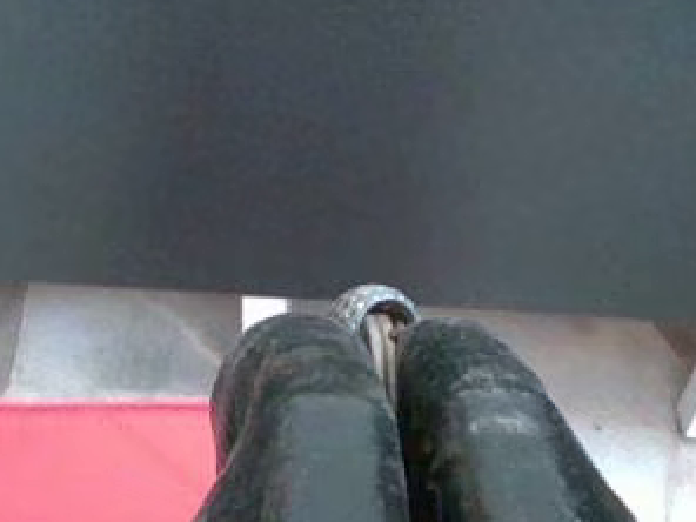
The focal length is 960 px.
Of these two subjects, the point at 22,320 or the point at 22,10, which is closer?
the point at 22,10

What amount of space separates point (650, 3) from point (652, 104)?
6.3cm

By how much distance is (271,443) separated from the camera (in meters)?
0.063

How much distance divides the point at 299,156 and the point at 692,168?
23.6 centimetres

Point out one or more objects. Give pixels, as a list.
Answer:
- small metal key ring (375, 302)

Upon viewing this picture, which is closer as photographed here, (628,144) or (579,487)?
(579,487)

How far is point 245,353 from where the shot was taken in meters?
0.083

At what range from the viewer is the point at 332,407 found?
0.217 feet

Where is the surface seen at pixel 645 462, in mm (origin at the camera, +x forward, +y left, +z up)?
(868, -273, -185)

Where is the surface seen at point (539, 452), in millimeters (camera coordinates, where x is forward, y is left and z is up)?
(66, -13, -13)

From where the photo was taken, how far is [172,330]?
951 mm

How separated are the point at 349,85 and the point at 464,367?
48.1 centimetres

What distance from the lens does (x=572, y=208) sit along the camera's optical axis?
601 mm

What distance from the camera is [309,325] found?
0.082 meters

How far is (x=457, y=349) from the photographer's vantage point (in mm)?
82

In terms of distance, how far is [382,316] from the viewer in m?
0.098

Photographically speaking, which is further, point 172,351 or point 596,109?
point 172,351

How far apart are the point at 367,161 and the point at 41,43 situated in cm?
19.6
